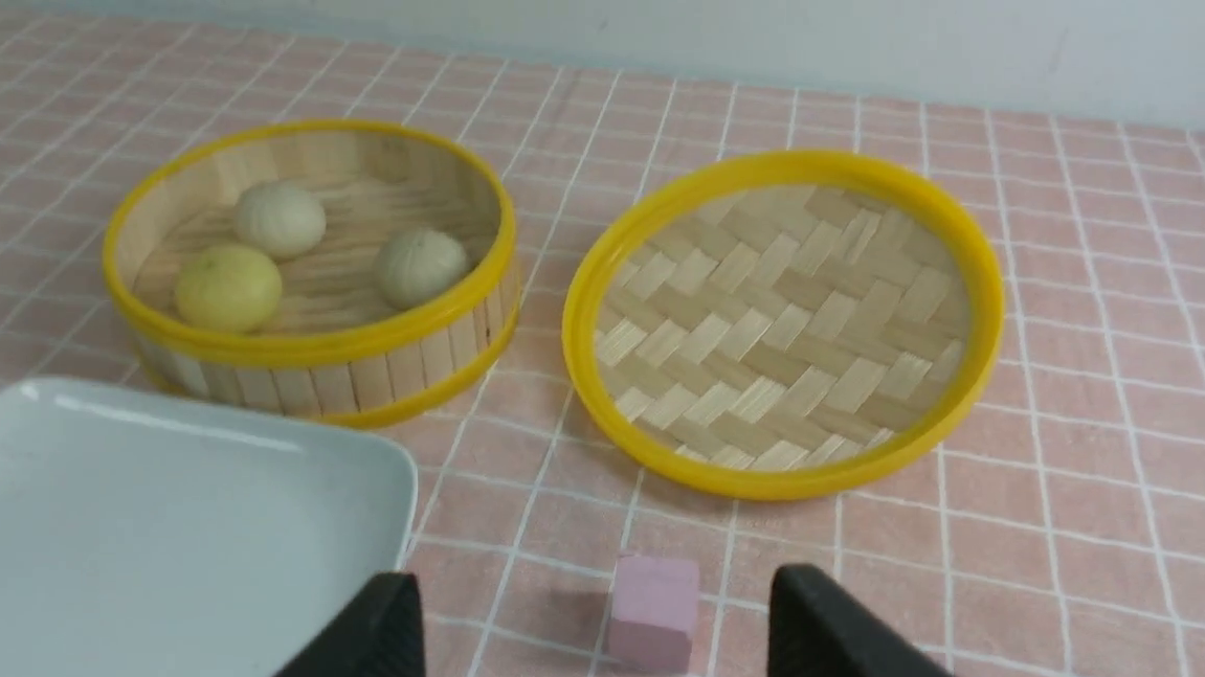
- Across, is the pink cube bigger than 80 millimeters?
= No
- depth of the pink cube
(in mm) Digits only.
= 385
